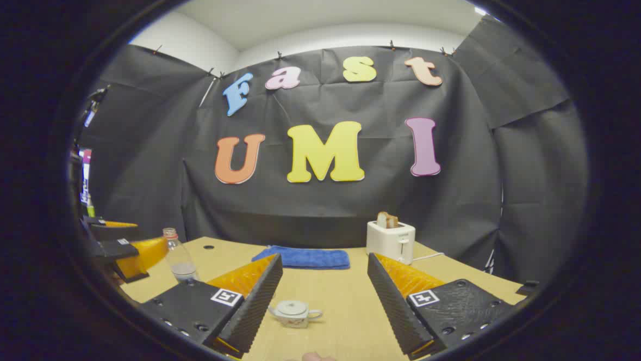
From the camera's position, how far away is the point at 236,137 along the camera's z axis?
92.0cm

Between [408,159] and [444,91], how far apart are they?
55.1cm

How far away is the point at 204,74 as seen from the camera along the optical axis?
0.99 meters

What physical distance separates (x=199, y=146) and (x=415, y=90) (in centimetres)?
138.2

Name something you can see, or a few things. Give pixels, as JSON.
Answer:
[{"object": "small white teapot", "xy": [294, 312]}, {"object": "bottle", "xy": [179, 256]}]

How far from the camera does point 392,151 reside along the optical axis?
721mm

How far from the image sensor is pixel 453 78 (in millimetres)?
627

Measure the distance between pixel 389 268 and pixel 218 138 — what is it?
116.2 centimetres

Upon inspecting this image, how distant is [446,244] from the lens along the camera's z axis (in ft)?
2.04

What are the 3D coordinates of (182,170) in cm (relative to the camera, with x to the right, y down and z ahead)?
(-93.0, -7.5, 88.7)

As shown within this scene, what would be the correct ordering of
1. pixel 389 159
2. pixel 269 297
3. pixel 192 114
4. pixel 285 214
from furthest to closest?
pixel 192 114, pixel 285 214, pixel 389 159, pixel 269 297

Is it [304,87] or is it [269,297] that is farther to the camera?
[304,87]

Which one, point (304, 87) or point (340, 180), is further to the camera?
point (304, 87)

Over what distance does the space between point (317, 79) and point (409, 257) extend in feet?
3.73

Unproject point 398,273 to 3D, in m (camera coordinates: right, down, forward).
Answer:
(0.055, 0.075, 0.098)

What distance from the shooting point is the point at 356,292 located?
36.5cm

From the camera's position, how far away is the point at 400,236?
47.4 cm

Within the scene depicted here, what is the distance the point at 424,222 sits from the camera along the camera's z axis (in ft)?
2.23
